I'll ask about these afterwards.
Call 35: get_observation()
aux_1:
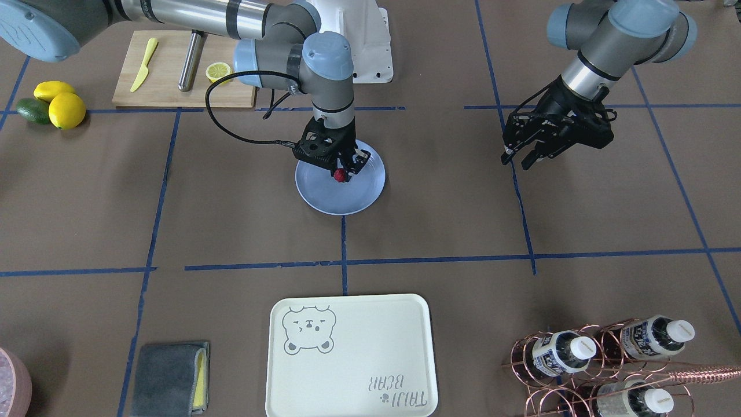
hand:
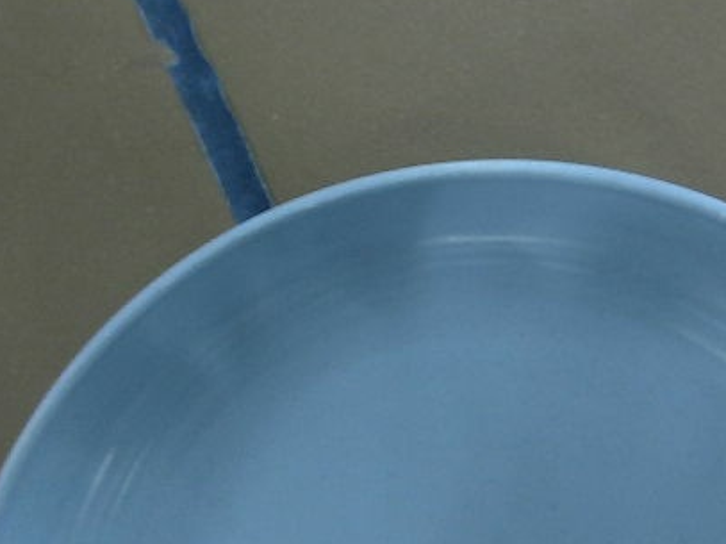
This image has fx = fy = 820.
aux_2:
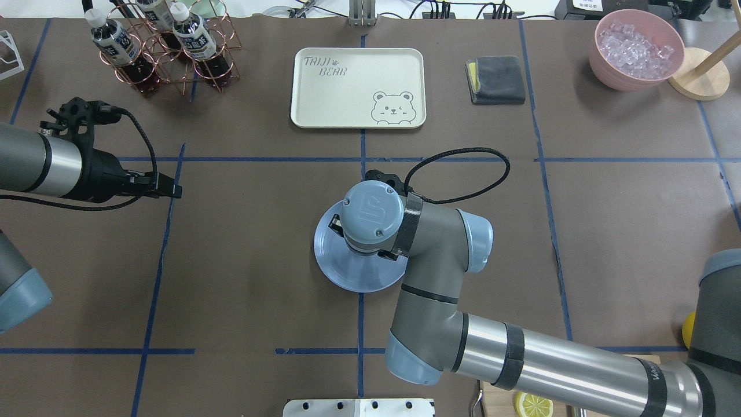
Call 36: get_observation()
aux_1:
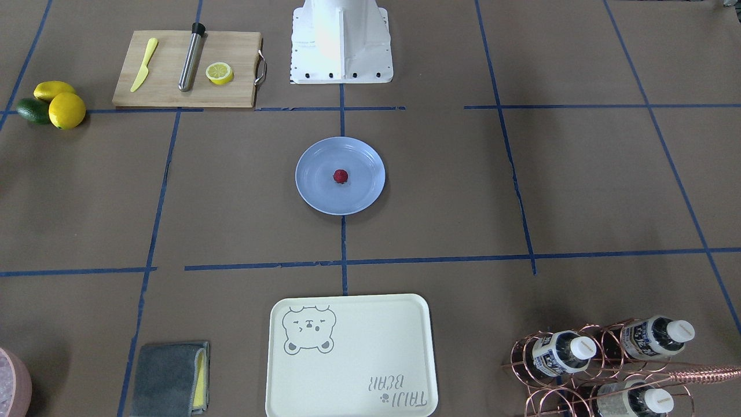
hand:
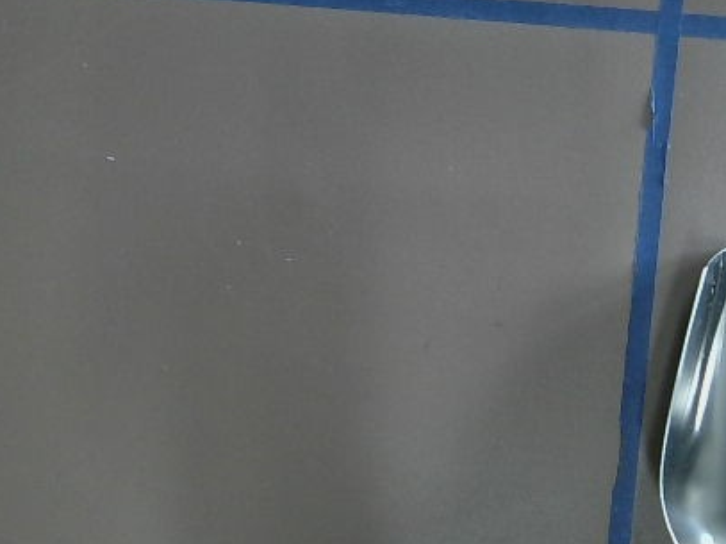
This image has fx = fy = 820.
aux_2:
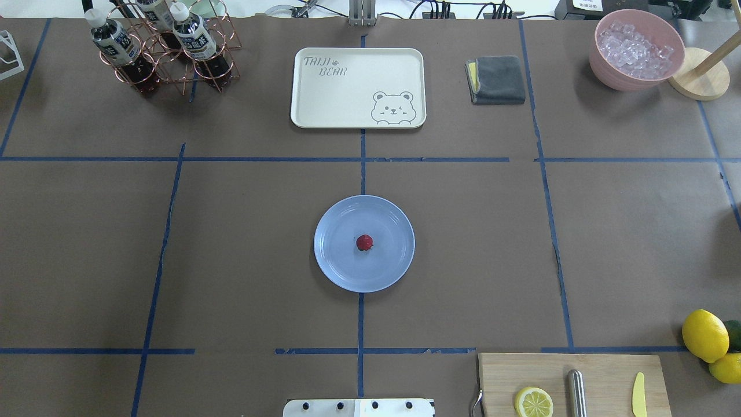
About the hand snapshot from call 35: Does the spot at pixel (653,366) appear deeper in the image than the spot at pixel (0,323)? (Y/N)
N.
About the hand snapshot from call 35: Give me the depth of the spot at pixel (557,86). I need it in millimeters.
Around 172 millimetres.
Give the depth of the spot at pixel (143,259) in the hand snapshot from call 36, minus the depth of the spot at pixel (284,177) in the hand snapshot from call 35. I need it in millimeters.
194 millimetres.
